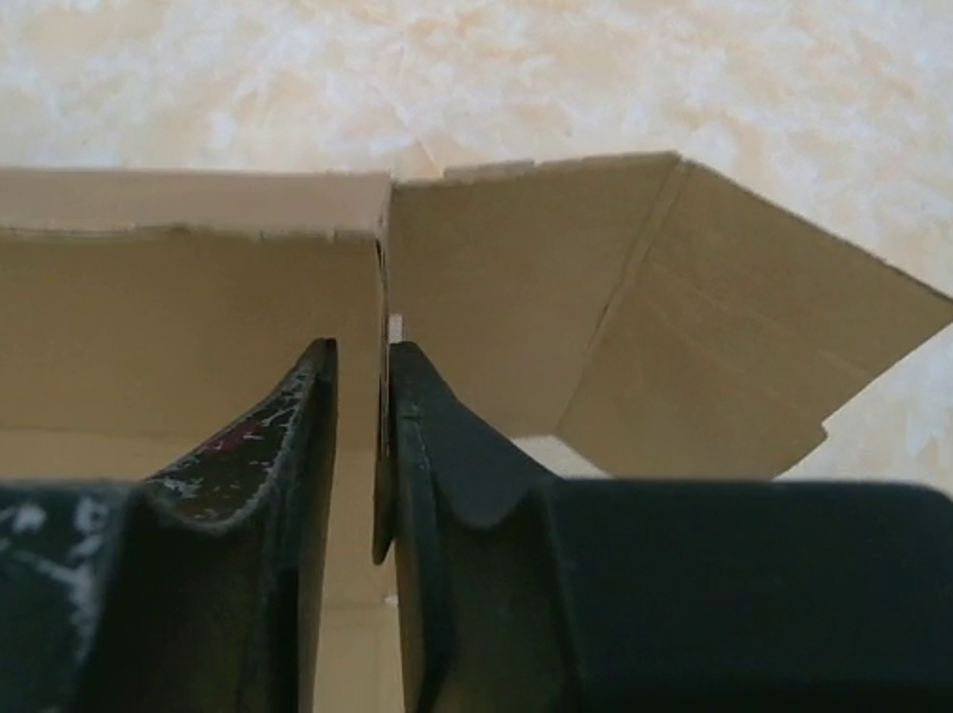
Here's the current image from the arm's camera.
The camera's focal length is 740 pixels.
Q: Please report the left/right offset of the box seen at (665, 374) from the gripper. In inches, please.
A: Probably 4 inches to the right.
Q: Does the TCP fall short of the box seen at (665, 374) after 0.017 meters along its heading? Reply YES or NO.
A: YES.
